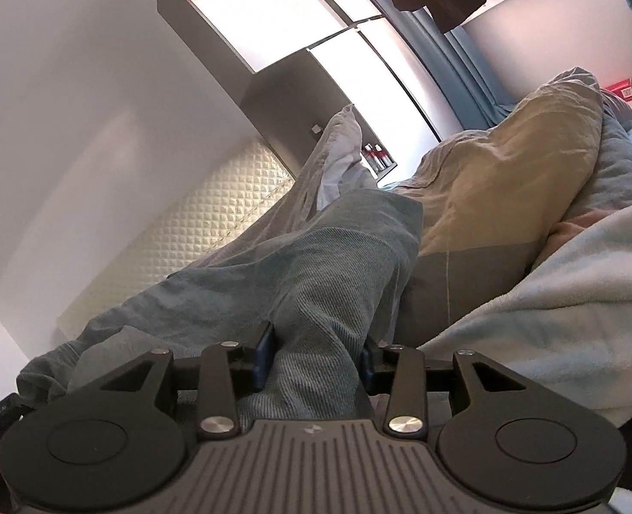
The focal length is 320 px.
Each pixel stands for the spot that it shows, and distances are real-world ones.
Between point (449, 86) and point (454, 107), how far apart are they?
14.9 centimetres

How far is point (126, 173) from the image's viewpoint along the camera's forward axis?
63.22 inches

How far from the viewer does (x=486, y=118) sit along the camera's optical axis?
5.497 feet

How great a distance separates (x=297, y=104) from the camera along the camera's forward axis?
5.966 ft

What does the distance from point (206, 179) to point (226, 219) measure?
25.5 centimetres

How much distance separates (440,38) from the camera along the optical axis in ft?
4.91

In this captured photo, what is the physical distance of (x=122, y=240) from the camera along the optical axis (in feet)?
5.33

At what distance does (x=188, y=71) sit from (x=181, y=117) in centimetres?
31.9

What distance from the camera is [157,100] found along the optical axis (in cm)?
161.8

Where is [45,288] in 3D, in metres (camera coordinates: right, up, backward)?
(-1.656, -0.196, -1.467)

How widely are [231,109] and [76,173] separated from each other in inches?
40.72

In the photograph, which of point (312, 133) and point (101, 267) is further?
point (312, 133)

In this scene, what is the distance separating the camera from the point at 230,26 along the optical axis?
1281mm

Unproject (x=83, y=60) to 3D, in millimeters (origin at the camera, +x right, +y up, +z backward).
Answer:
(-1517, 1286, -1414)

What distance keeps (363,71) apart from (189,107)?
103.0 centimetres

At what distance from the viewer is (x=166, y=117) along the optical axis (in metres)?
1.65

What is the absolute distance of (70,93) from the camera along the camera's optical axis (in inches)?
55.91

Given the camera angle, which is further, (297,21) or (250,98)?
(250,98)

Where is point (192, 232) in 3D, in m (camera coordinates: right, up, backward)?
(-0.668, 0.134, -1.663)

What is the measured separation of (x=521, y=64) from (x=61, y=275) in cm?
302.3
